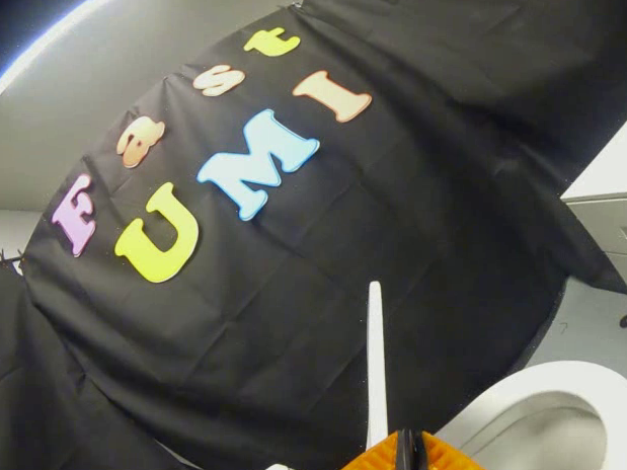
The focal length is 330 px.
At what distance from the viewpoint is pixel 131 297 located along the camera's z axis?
3.496 ft

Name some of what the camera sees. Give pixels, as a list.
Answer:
- open bowl [560,435]
- toilet lid [376,364]

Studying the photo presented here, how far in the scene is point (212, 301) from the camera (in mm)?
1035

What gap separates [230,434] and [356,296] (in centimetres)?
70.8

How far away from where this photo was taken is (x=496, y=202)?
105.6 centimetres

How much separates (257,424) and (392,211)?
3.057 ft

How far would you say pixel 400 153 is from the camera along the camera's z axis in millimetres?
1108

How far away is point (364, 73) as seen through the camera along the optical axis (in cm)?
118.4

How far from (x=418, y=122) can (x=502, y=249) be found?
618mm

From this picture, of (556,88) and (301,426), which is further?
(301,426)

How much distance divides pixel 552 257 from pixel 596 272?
185mm

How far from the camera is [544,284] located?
3.218 ft

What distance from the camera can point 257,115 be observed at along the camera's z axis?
3.903ft

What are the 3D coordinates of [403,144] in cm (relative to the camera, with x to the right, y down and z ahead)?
(29.5, -37.8, 111.5)

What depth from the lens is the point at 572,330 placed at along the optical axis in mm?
800

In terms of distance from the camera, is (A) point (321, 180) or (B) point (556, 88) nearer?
(B) point (556, 88)

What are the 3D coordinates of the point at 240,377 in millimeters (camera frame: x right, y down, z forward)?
(-263, 502, 971)
